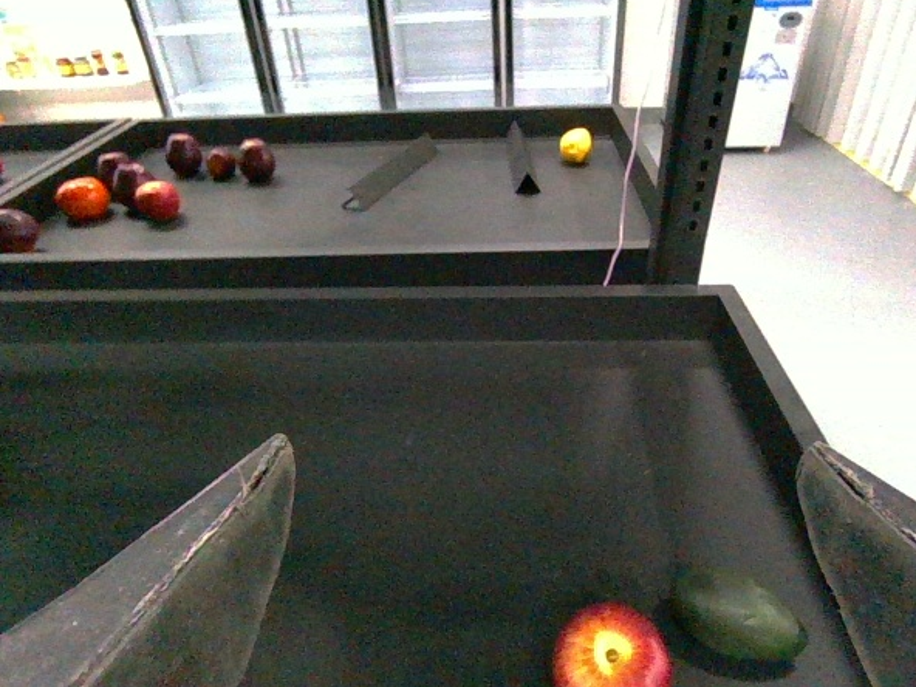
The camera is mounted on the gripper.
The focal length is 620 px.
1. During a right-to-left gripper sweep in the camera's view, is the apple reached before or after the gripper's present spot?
Before
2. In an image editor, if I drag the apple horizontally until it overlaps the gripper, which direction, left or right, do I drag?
Left
